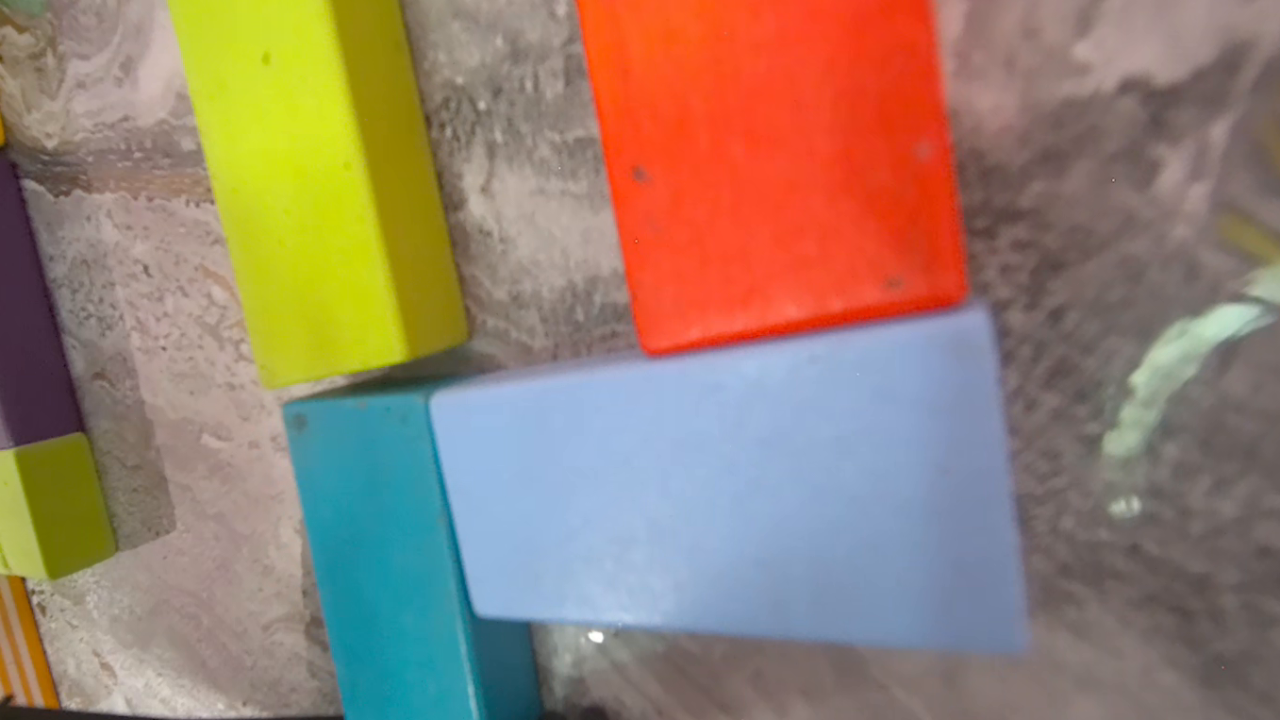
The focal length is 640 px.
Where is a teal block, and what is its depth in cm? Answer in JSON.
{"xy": [415, 615], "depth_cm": 8.9}
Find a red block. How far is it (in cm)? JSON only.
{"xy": [766, 86], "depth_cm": 5.5}
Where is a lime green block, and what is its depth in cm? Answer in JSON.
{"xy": [307, 125], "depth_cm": 8.1}
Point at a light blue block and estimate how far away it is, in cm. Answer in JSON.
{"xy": [726, 496], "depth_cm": 6.4}
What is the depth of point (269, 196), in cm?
8.7
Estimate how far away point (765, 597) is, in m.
0.06
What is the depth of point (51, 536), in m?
0.15
